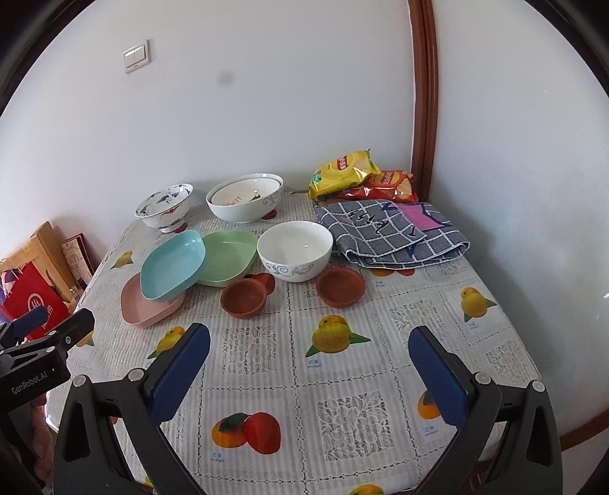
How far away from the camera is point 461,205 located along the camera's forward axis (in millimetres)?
534

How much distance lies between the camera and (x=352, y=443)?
19.5cm

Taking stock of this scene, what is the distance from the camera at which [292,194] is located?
2.130 feet

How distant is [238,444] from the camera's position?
0.195m

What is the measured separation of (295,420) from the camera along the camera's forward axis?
22.1cm

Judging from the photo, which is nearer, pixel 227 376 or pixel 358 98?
pixel 227 376

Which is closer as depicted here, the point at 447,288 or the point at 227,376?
the point at 227,376

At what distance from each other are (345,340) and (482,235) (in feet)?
1.486

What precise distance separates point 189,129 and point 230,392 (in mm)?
641

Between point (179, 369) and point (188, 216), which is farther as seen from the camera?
point (188, 216)

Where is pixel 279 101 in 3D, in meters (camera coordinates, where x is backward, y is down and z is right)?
(-0.521, -0.422, -0.081)

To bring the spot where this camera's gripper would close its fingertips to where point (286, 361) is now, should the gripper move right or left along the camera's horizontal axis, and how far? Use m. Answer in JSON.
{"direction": "left", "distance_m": 0.031}

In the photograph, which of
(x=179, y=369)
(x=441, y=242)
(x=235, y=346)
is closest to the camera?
(x=179, y=369)

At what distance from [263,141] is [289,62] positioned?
242 millimetres

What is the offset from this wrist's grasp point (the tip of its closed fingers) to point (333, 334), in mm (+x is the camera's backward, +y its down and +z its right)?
(-179, 66, 32)

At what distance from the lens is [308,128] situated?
579 millimetres

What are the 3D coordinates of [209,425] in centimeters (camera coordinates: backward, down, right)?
(-21.1, 19.9, -12.1)

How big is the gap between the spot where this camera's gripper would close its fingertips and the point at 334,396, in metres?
0.170

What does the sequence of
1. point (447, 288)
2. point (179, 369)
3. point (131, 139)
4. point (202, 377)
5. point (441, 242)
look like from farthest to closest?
point (131, 139), point (441, 242), point (447, 288), point (202, 377), point (179, 369)

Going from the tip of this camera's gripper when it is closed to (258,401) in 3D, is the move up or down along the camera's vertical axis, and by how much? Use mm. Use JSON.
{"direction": "down", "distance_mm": 134}

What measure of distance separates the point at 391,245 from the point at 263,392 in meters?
0.316

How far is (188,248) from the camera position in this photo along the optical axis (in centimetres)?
40.6

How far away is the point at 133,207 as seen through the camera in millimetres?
614

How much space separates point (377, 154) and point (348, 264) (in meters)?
0.434

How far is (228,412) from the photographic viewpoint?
0.226 metres

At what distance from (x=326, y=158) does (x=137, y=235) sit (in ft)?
1.995

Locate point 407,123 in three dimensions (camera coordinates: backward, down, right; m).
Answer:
(-0.589, -0.420, 0.303)
